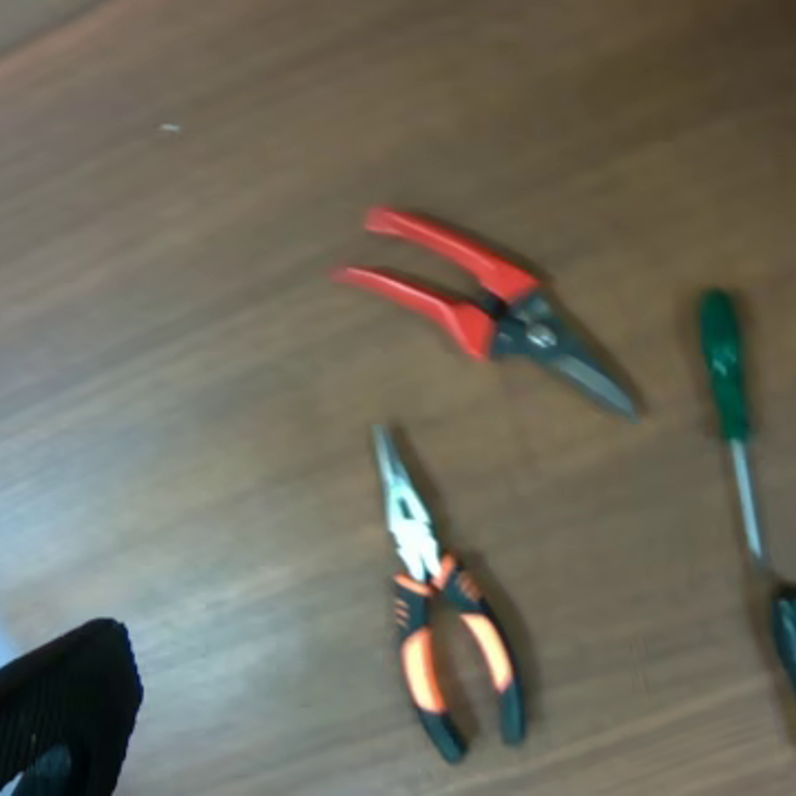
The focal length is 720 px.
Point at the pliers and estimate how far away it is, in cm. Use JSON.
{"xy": [505, 323], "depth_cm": 36.2}
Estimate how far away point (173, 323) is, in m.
0.408
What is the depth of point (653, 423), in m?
0.354
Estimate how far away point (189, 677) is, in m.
0.373
